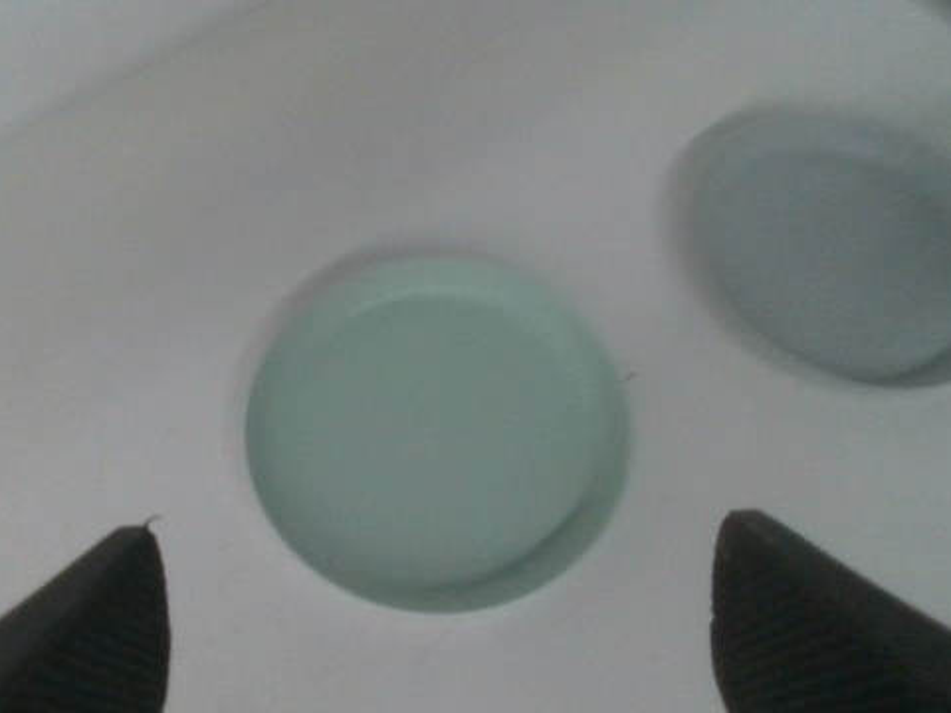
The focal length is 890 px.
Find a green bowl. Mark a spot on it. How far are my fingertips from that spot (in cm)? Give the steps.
Where the fingertips would meet: at (446, 576), depth ~ 11.9 cm
Green bowl: at (438, 440), depth ~ 44.8 cm
Ahead = object depth - fingertip depth = 44.8 - 11.9 = 32.9 cm
Right of the fingertips ~ 0.7 cm
Down from the fingertips ~ 1.1 cm
Distance = sqrt(ahead**2 + right**2 + down**2) = sqrt(32.9**2 + 0.7**2 + 1.1**2) = 32.9 cm
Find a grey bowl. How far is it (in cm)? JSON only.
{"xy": [854, 236], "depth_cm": 52.3}
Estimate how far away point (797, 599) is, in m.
0.095
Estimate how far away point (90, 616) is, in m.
0.094
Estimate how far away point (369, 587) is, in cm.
41.0
